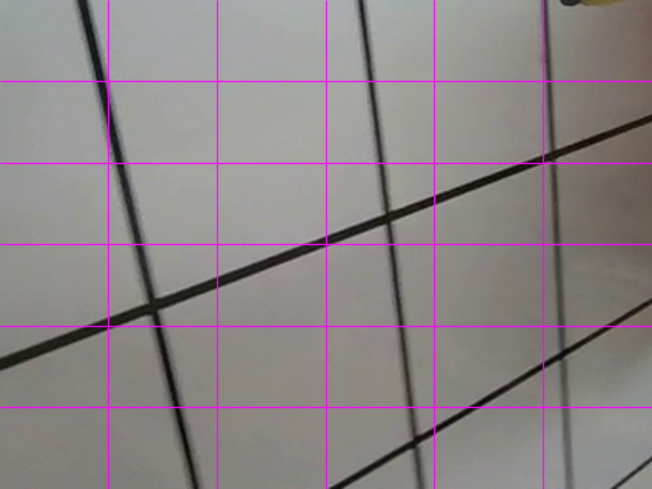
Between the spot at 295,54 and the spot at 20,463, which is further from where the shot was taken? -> the spot at 295,54
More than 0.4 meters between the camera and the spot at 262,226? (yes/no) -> no
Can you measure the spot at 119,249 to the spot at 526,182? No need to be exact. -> 0.19 meters
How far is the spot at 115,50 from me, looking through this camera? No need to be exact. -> 0.22 meters
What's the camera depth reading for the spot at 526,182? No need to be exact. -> 0.34 meters
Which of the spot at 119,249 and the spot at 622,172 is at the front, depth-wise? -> the spot at 119,249
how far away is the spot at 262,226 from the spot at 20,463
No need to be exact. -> 0.11 meters
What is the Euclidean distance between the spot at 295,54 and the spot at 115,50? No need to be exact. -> 0.06 meters
